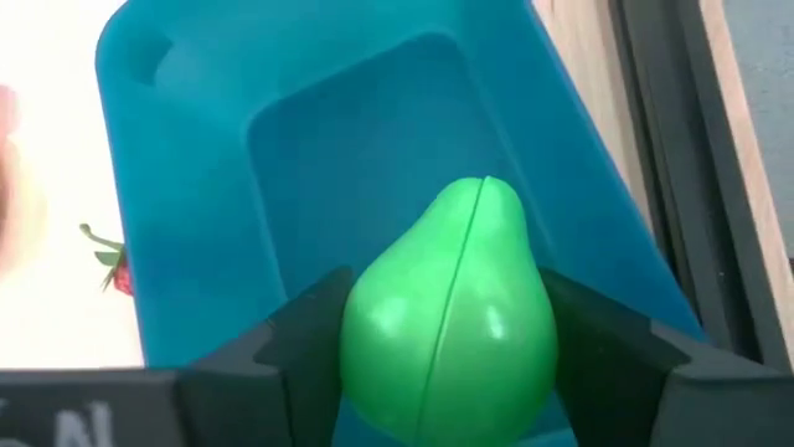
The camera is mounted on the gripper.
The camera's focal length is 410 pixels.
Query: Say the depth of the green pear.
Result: 0.077 m
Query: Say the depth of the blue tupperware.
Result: 0.146 m
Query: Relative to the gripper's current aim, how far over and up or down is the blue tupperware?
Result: 0.077 m to the left / 0.004 m up
